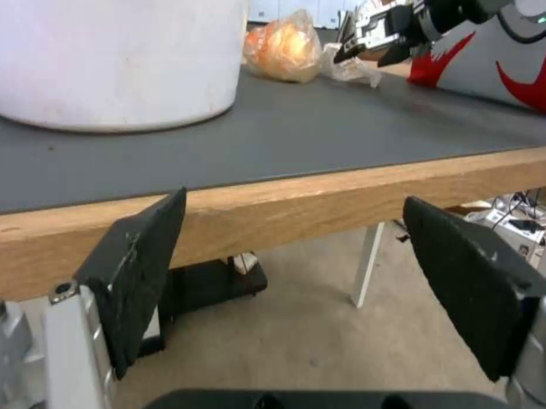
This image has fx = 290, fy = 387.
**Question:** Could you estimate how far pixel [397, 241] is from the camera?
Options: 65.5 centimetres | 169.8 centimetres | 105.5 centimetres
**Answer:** 169.8 centimetres

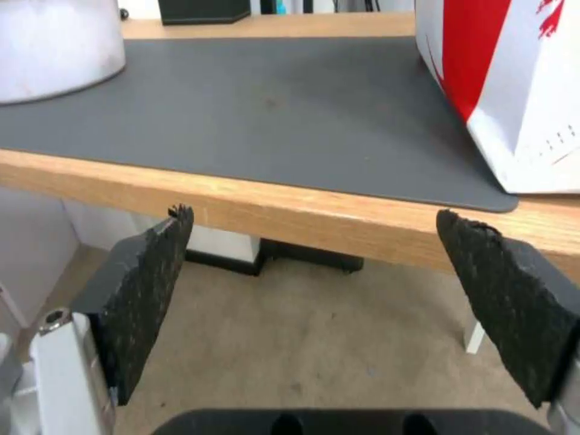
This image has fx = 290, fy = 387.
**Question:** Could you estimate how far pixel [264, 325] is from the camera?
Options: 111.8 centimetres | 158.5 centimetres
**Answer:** 111.8 centimetres

